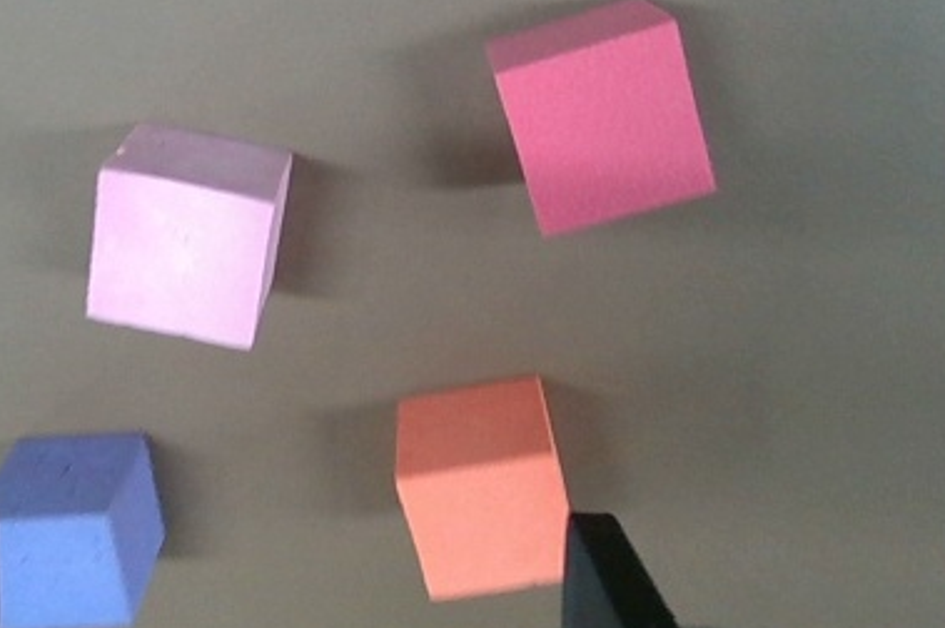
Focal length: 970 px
- After rotating the image 180 degrees, would the pink block @ <597, 95> be shown higher than the orange block @ <479, 484>?
- No
- Trimming the image upward from its lower edge, which of the orange block @ <479, 484> or the pink block @ <597, 95> is the first to be trimmed off?
- The orange block
